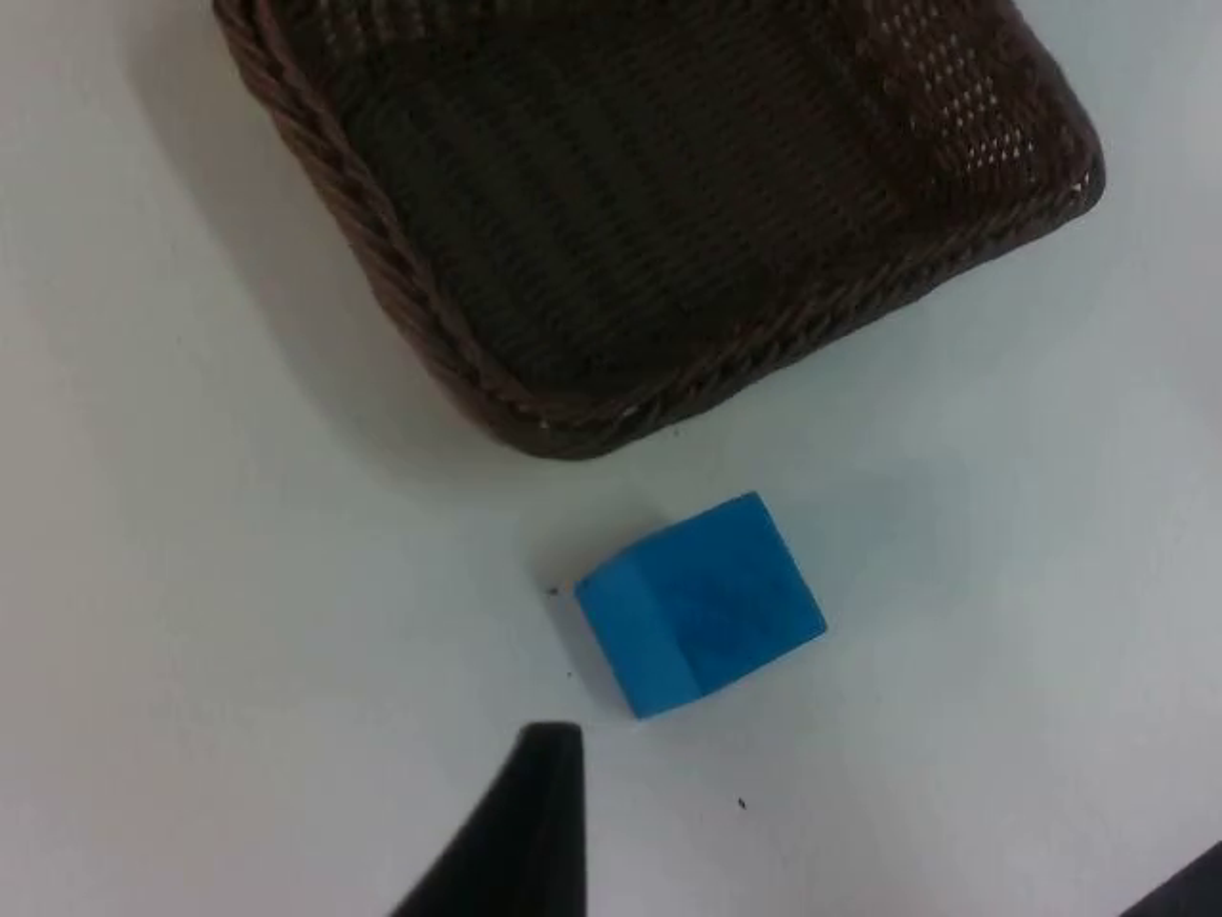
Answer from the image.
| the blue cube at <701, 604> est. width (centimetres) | 4.8 |
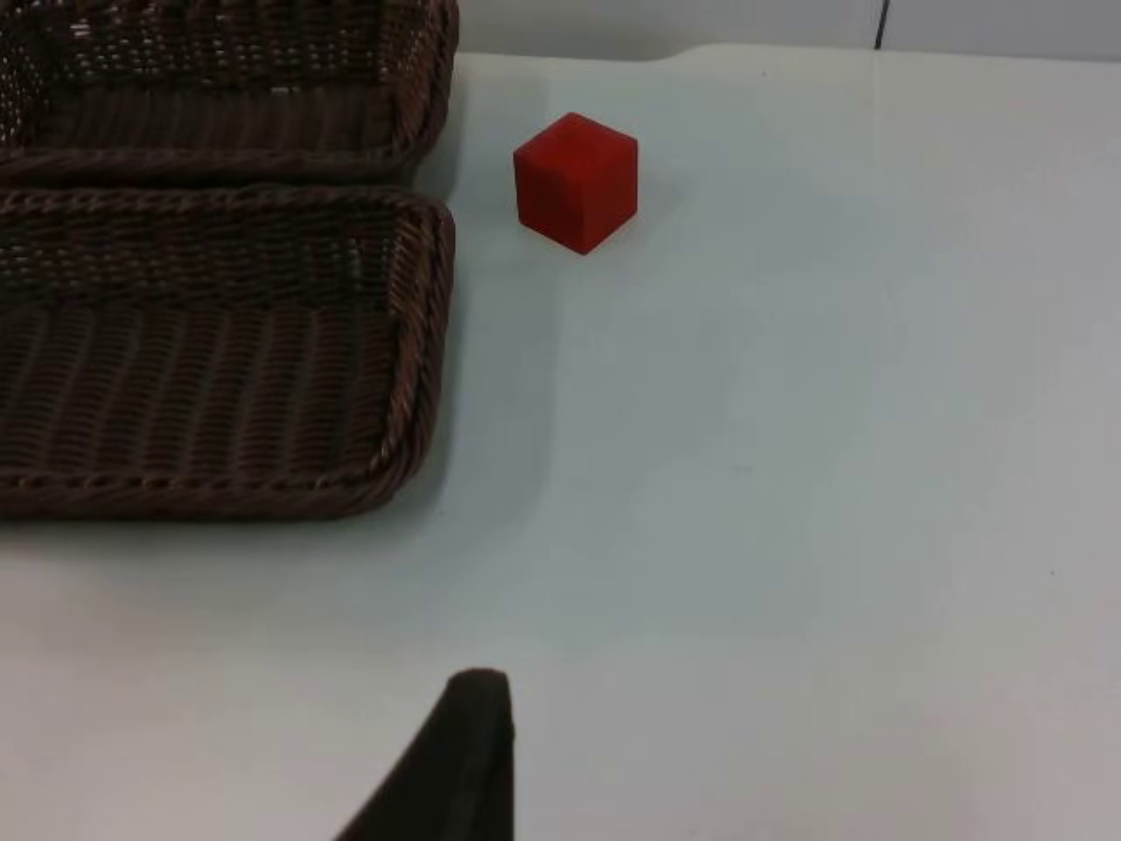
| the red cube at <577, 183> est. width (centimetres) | 6.8 |
